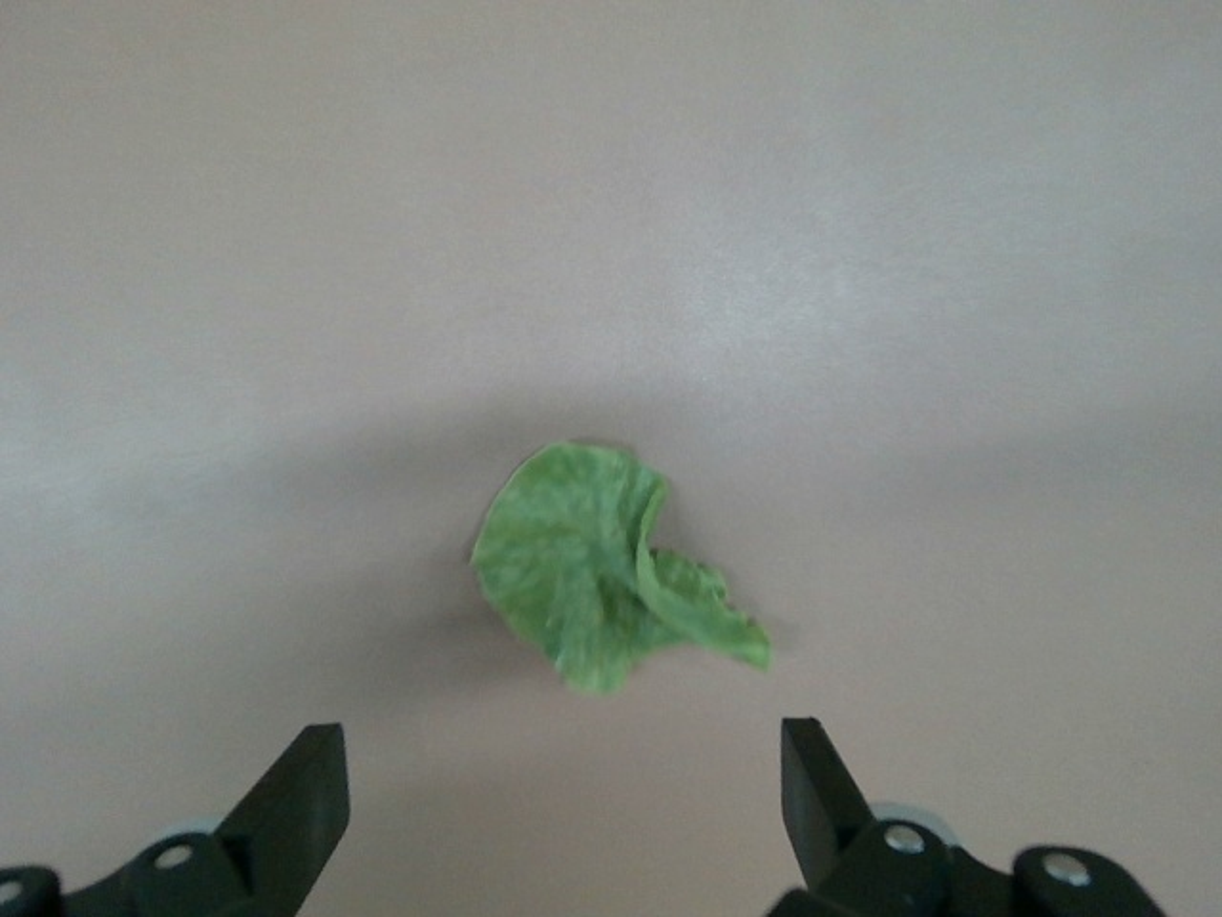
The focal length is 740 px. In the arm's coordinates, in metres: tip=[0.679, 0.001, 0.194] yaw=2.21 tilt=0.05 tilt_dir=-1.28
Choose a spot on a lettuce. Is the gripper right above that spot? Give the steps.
Lettuce: pixel (602, 570)
Where the gripper would land: (610, 544)
Error right in the picture ≈ -0.005 m
Error up in the picture ≈ -0.013 m
Picture right, in the arm's axes = (cos(yaw), sin(yaw)) = (cos(2.21), sin(2.21)) = (-0.597, 0.803)
Picture up, in the arm's axes = (-sin(yaw), cos(yaw)) = (-0.803, -0.597)
Move = error right · picture right + error up · picture up = -0.005 · (-0.597, 0.803) + (-0.013) · (-0.803, -0.597) = (0.013, 0.004) m
Goal = tip + move = (0.679, 0.001) + (0.013, 0.004) = (0.692, 0.005) m
Distance to move = √(0.013² + 0.004²) = 0.014 m
Lined up (within 0.02 m)? 0.014 < 0.02, so yes
